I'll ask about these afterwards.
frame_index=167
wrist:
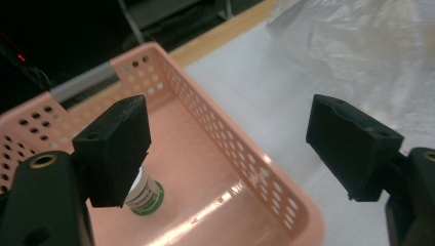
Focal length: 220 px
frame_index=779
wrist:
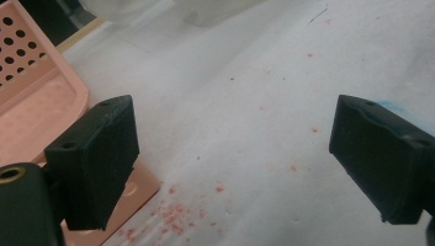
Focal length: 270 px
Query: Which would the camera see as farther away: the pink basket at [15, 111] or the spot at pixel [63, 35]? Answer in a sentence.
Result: Seen from the camera, of the pink basket at [15, 111] and the spot at pixel [63, 35] the further one is the spot at pixel [63, 35].
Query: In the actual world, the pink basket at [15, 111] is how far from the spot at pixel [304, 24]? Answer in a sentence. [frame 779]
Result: The vector from the pink basket at [15, 111] to the spot at pixel [304, 24] has a length of 12.7 inches.
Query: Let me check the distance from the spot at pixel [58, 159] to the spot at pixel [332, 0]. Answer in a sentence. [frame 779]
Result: The spot at pixel [332, 0] lies at a distance from the spot at pixel [58, 159] of about 10.0 inches.
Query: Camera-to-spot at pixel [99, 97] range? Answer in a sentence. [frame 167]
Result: Seen from the camera, the spot at pixel [99, 97] lies at a depth of 11.8 inches.
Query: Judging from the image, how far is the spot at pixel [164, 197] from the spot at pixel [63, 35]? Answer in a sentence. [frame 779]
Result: The Euclidean distance from the spot at pixel [164, 197] to the spot at pixel [63, 35] measures 64.3 inches.
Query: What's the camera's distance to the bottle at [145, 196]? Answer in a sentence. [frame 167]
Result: The camera sees the bottle at [145, 196] at a depth of 8.4 inches.
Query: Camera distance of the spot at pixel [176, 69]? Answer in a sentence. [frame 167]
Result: Measured from the camera, the spot at pixel [176, 69] is 9.7 inches away.
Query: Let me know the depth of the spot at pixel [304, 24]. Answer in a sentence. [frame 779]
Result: The distance between the camera and the spot at pixel [304, 24] comes out to 9.1 inches.
